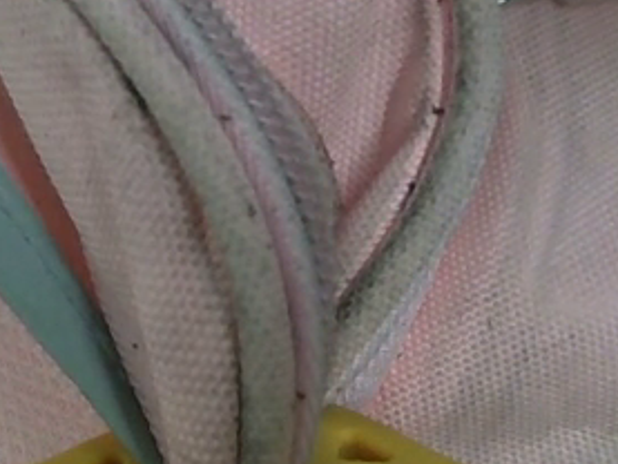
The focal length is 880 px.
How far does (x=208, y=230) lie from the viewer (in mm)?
77

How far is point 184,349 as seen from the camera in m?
0.077

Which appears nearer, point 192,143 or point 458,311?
point 192,143

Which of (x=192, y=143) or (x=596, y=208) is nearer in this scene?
(x=192, y=143)

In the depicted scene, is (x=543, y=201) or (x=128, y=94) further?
(x=543, y=201)

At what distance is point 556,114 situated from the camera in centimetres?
13.4

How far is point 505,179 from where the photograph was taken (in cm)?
12.6

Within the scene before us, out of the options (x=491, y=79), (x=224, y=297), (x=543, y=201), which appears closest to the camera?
(x=224, y=297)

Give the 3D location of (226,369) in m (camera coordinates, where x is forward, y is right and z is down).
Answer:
(0.076, -0.007, 0.012)

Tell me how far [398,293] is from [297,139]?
2.4 centimetres

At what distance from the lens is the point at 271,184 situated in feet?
0.259

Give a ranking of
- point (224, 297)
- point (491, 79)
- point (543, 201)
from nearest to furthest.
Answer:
point (224, 297)
point (491, 79)
point (543, 201)

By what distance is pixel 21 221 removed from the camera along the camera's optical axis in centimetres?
9.3

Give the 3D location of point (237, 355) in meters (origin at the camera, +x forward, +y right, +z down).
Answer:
(0.077, -0.006, 0.011)

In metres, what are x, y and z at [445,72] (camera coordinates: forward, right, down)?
(0.102, 0.016, -0.018)

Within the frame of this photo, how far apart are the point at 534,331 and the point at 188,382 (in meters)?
0.062

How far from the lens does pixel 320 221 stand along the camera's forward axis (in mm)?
83

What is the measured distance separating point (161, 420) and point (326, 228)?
2.3 cm

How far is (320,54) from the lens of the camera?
0.100m

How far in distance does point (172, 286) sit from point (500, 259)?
0.193ft

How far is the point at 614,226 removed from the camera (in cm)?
13.3

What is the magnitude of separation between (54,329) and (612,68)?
9.7cm

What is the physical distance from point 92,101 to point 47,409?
4.6 cm
